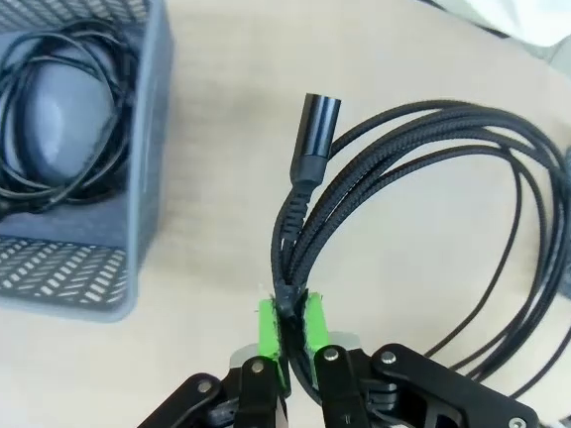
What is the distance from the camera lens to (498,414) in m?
0.069

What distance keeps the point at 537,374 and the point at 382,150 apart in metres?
0.592

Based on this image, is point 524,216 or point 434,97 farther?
point 524,216

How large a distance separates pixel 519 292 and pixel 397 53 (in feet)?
1.142

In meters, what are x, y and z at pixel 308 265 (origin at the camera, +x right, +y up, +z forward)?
(0.009, -0.019, 0.135)

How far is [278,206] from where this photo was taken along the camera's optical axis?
12.79 inches

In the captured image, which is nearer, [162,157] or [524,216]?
[162,157]

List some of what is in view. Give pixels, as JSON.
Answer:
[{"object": "coil", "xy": [445, 169]}]

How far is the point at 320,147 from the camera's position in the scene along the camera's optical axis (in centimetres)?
12.4

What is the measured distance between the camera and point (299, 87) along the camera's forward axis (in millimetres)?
305

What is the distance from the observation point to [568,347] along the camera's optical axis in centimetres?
46.8

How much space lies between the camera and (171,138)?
0.972 ft

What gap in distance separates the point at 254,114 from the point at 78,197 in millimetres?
173

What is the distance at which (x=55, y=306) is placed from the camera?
0.173m

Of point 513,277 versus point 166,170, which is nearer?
point 166,170

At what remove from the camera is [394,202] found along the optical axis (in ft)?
1.128

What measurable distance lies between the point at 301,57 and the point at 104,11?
17.9 centimetres

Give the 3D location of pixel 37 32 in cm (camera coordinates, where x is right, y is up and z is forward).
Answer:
(-23.0, 16.9, 24.4)
